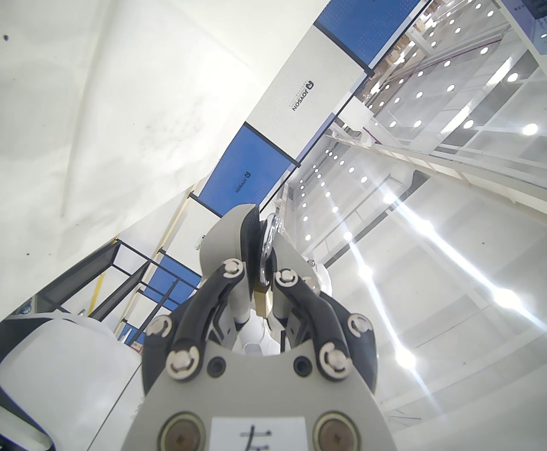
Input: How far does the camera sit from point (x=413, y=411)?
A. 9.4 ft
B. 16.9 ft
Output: B
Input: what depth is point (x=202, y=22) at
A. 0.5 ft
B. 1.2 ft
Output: A
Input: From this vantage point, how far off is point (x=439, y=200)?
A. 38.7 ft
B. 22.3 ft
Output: B
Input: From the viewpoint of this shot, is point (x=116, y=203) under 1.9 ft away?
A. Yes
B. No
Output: A
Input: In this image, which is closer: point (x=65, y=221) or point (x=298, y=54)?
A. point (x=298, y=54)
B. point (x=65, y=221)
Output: B
